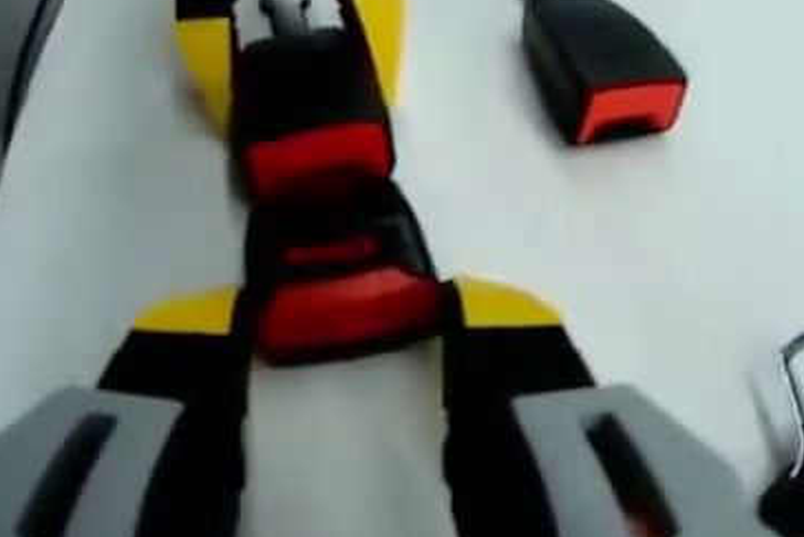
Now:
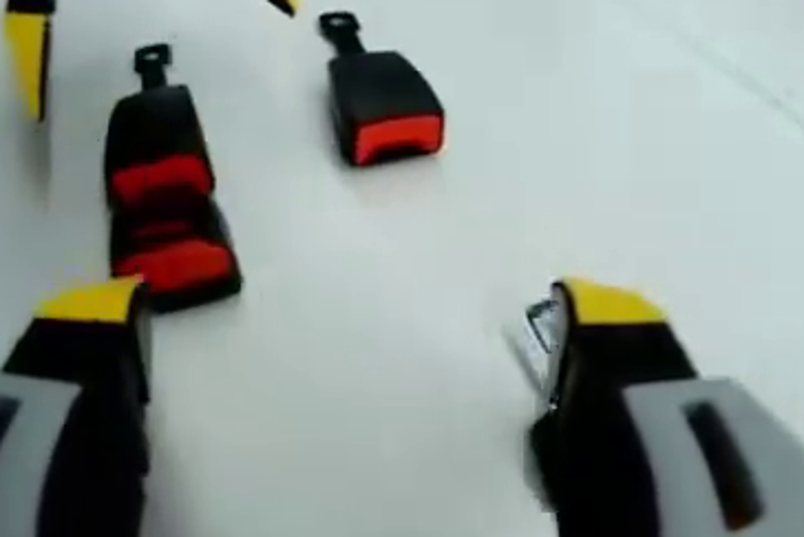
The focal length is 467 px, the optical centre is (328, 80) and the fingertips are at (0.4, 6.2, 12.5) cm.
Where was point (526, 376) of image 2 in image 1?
[766, 437]
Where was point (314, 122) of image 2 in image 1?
[513, 83]
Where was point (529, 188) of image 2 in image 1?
[765, 185]
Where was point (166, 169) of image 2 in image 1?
[329, 141]
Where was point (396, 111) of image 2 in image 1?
[634, 75]
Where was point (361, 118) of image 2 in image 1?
[592, 81]
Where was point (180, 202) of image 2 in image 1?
[352, 192]
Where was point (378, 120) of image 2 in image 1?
[614, 86]
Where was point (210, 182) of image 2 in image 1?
[390, 159]
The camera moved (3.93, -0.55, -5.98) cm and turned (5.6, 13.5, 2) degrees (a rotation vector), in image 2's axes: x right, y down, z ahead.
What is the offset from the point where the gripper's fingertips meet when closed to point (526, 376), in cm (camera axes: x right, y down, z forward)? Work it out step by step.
Match in image 1: (766, 437)
Lens distortion: too large to triangulate
Depth ≈ 13.4 cm
Right of the camera ≈ 7.3 cm
Down from the camera ≈ 10.8 cm
Offset = (right, down, depth) - fingertips = (7.3, 10.8, 13.4) - (0.4, 6.2, 12.5) = (6.9, 4.6, 0.9) cm
Between the fingers? no
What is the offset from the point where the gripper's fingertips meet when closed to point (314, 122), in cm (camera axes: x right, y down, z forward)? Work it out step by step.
Match in image 1: (513, 83)
Lens distortion: too large to triangulate
Depth ≈ 25.3 cm
Right of the camera = (x - centre x) · depth / focal length = (314 - 328) · 25.3 / 467 = -0.8 cm
Down from the camera = (y - centre y) · depth / focal length = (122 - 80) · 25.3 / 467 = 2.3 cm
Offset = (right, down, depth) - fingertips = (-0.8, 2.3, 25.3) - (0.4, 6.2, 12.5) = (-1.2, -3.9, 12.8) cm
Between the fingers? no
